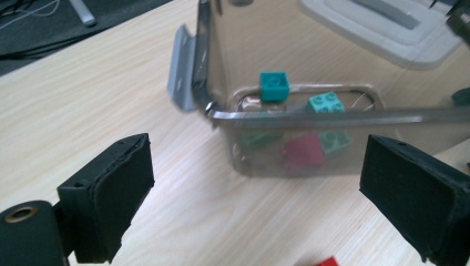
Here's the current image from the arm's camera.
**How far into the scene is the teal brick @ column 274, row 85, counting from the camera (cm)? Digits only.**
29.2

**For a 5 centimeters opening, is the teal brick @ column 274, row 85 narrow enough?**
Yes.

